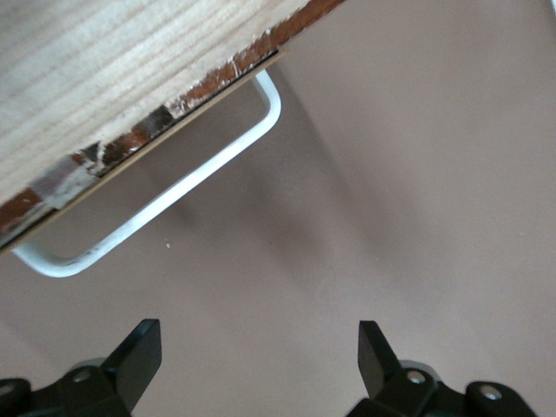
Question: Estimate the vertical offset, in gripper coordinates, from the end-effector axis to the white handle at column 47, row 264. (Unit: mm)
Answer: Up: 30 mm.

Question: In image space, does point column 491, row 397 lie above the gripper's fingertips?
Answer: No.

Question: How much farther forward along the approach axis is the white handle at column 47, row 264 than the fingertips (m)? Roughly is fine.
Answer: 0.03 m.

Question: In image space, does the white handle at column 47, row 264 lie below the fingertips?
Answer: No.

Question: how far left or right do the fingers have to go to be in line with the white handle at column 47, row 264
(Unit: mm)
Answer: Left: 124 mm.

